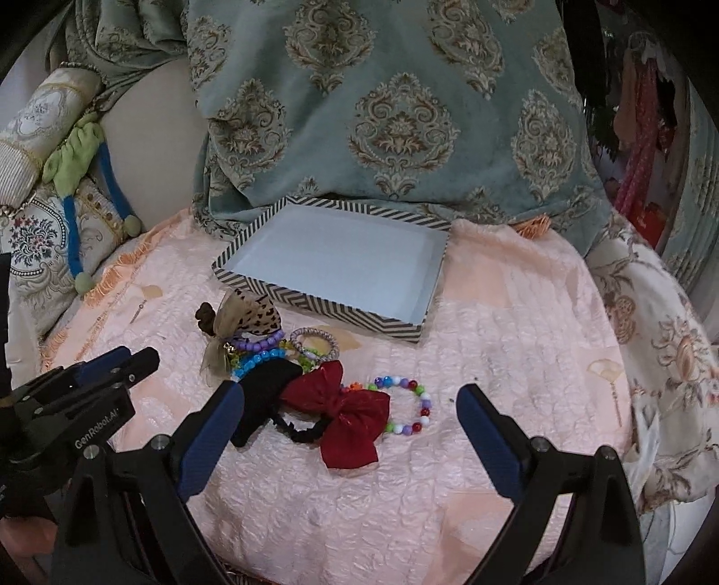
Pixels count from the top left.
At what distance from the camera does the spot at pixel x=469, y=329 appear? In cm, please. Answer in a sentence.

The spot at pixel x=469, y=329 lies at roughly 32.1 centimeters from the camera.

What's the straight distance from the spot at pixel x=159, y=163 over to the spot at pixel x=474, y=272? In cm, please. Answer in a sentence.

The straight-line distance between the spot at pixel x=159, y=163 and the spot at pixel x=474, y=272 is 83.4 centimeters.

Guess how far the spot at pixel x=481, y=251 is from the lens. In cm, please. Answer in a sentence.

The camera is separated from the spot at pixel x=481, y=251 by 42.5 centimeters.

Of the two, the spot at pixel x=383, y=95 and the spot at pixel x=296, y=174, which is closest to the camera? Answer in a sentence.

The nearer to the camera, of the spot at pixel x=383, y=95 and the spot at pixel x=296, y=174, is the spot at pixel x=383, y=95.

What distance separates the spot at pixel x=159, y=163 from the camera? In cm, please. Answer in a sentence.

Measured from the camera, the spot at pixel x=159, y=163 is 56.8 centimeters away.

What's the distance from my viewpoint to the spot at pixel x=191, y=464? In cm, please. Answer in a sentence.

The camera is separated from the spot at pixel x=191, y=464 by 6.2 centimeters.

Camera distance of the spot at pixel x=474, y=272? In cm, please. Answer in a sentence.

The range from the camera to the spot at pixel x=474, y=272 is 39.4 centimeters.

